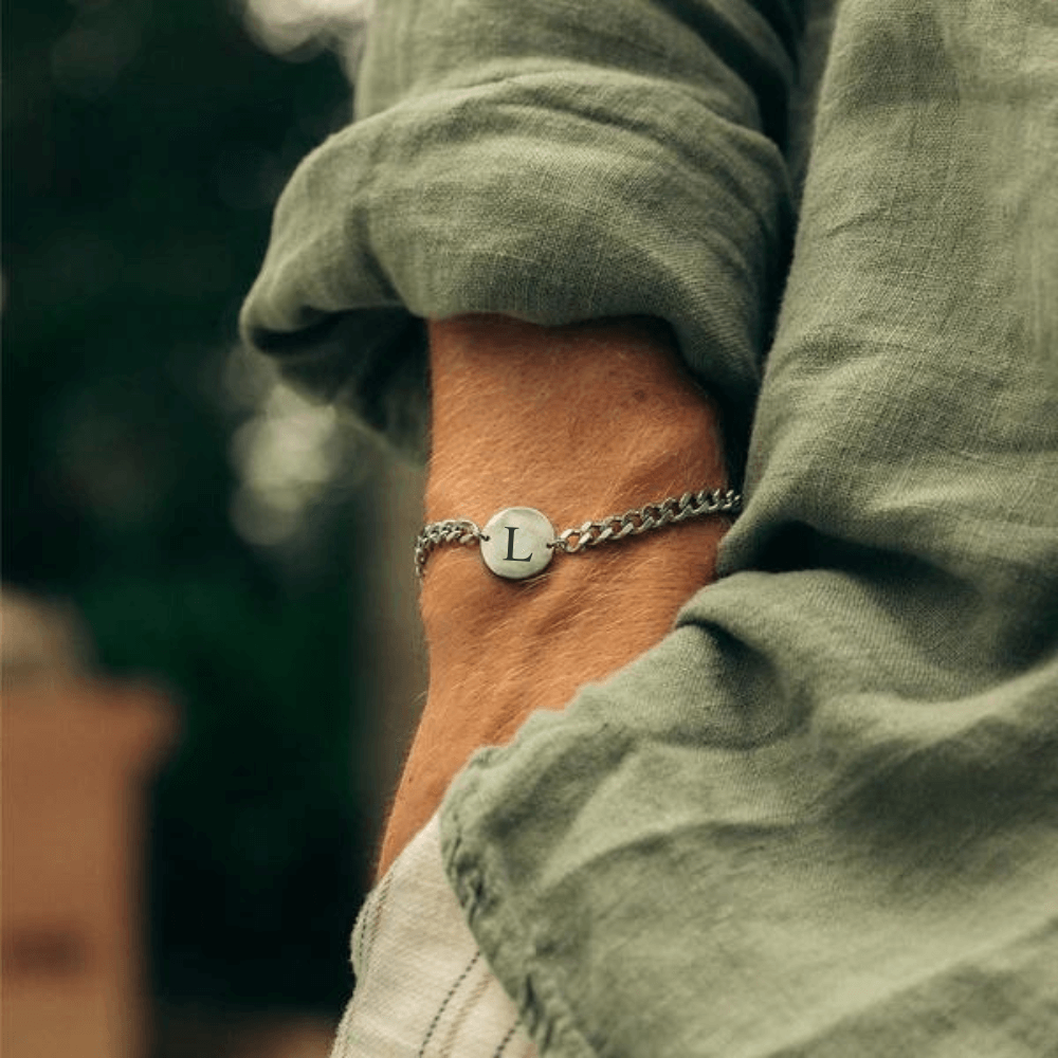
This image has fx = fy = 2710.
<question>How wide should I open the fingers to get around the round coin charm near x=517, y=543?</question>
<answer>0.6 in</answer>
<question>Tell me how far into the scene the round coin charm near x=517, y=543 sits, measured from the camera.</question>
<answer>21.3 in</answer>
